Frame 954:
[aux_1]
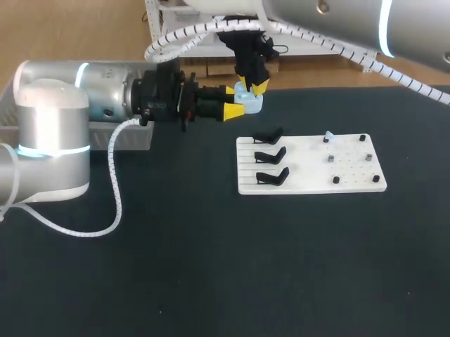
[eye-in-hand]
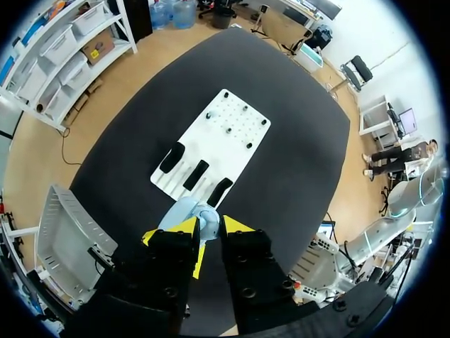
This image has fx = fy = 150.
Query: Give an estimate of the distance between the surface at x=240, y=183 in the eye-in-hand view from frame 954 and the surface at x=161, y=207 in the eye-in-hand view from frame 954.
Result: 0.190 metres
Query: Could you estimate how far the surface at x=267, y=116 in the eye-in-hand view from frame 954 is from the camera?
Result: 0.385 metres
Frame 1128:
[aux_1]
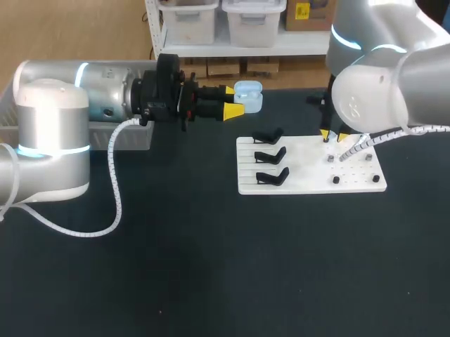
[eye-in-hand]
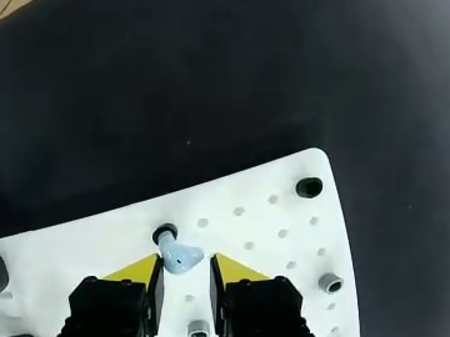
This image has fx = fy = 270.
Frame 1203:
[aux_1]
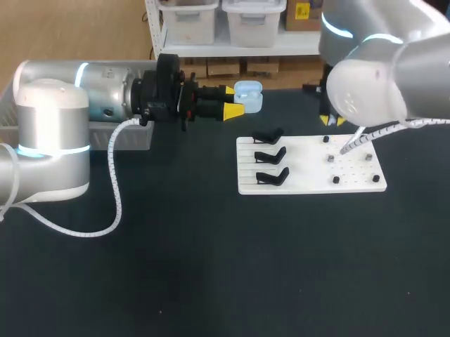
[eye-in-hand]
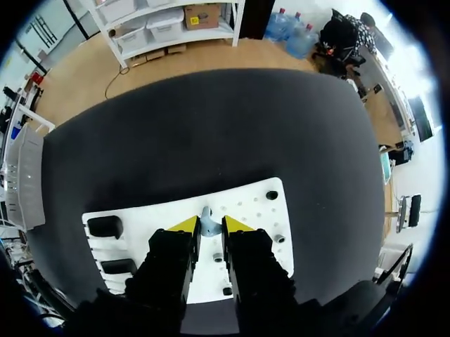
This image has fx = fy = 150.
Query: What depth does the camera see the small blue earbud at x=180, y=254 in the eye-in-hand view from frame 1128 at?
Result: 0.100 metres
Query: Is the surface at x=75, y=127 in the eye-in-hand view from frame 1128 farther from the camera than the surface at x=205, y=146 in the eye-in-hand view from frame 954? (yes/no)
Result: No
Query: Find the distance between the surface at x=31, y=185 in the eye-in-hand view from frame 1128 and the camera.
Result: 0.135 metres
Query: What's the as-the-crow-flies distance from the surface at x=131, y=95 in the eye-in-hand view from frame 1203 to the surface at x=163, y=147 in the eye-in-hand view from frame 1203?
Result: 0.115 metres
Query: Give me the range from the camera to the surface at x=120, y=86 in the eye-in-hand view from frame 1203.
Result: 1.040 metres
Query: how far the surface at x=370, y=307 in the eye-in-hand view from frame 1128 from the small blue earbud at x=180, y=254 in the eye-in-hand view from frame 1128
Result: 0.149 metres
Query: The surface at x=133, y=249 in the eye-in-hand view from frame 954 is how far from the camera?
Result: 0.278 metres
